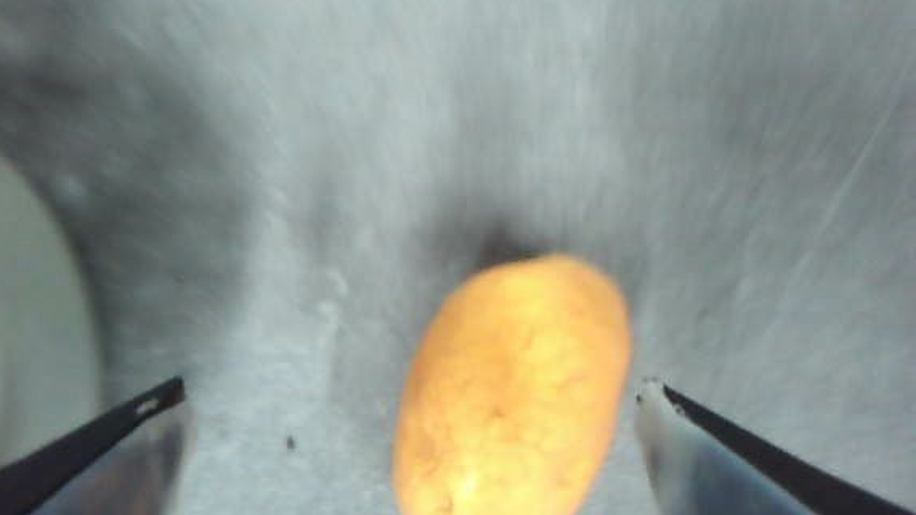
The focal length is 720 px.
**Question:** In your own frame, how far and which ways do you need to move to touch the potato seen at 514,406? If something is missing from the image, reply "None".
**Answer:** right: 25 millimetres, then down: 29 millimetres, then forward: 41 millimetres

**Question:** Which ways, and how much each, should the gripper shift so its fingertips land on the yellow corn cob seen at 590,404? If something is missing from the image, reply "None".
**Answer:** None

